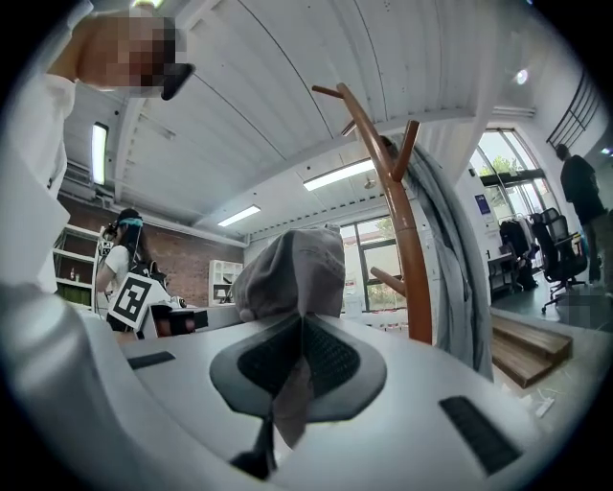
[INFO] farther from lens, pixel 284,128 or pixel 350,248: Pixel 350,248.
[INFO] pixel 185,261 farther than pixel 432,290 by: 3.5 feet.
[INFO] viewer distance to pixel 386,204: 9.8 feet.
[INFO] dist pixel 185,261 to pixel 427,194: 14.4 feet.
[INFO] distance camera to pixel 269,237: 14.0 feet.
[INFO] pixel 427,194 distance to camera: 0.6 feet.
